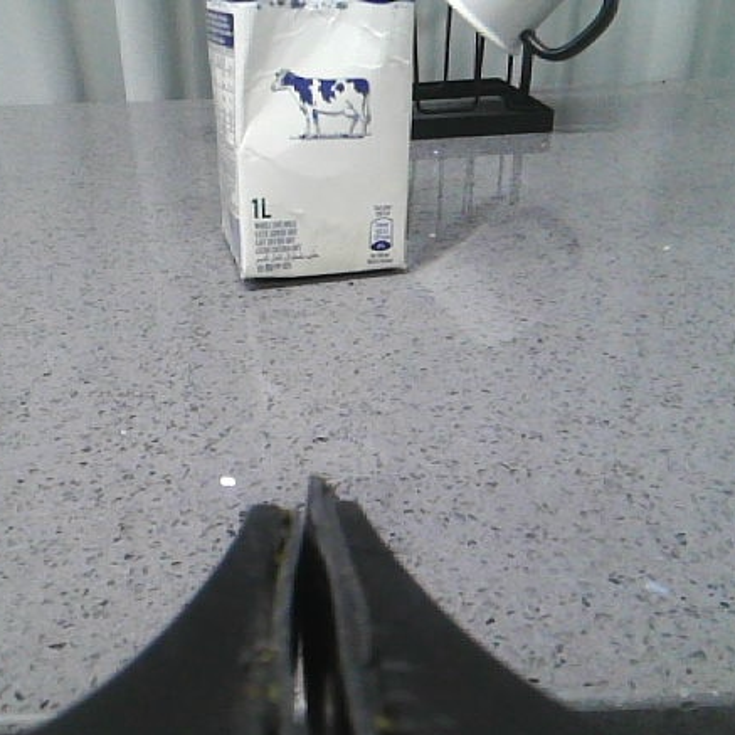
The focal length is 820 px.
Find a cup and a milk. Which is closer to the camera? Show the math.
Cup: at (503, 29), depth ≈ 53.3 cm
Milk: at (311, 76), depth ≈ 31.9 cm
Depths: 31.9 < 53.3
Closer: milk
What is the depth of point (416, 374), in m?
0.288
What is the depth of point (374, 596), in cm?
8.9
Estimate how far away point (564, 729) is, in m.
0.065
